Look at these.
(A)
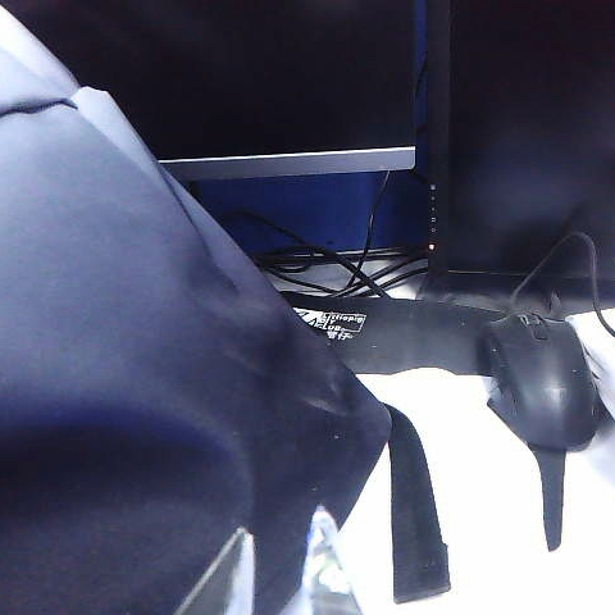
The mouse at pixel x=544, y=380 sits 29 centimeters from the gripper's fingertips.
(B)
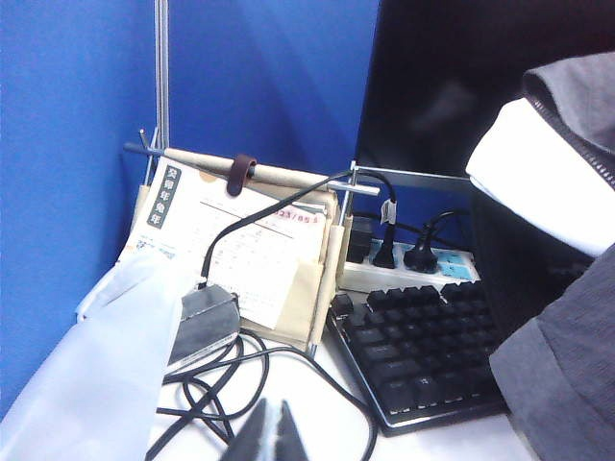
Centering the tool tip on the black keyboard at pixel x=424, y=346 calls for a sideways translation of 10 centimeters to the right.
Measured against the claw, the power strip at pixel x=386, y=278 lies right.
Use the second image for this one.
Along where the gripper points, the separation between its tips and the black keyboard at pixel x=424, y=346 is 21 centimeters.
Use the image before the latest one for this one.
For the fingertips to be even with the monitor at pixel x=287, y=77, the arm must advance 37 centimeters.
